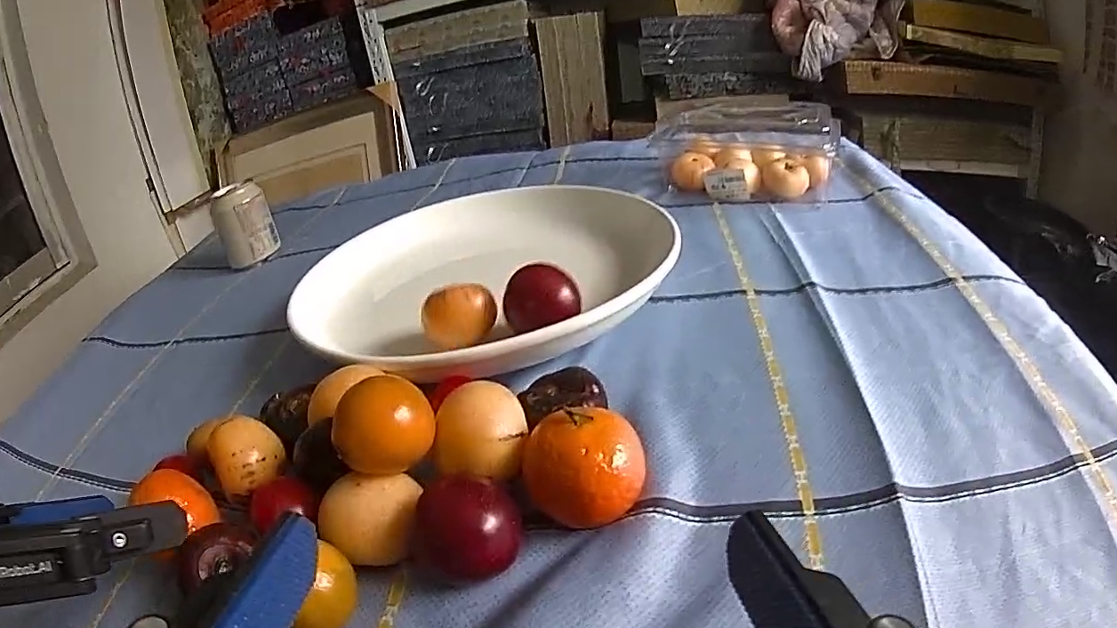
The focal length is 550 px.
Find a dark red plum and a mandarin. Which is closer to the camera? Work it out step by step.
Dark red plum: pixel (542, 298), depth ~ 27.3 cm
Mandarin: pixel (584, 467), depth ~ 18.7 cm
Compare the depths: 18.7 < 27.3
Closer to the camera: mandarin
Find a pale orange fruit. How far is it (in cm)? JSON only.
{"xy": [458, 314], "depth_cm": 27.9}
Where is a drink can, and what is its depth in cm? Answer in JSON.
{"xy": [246, 225], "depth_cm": 51.9}
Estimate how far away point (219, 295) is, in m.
0.499
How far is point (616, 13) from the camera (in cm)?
122.3
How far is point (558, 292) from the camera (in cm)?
27.3
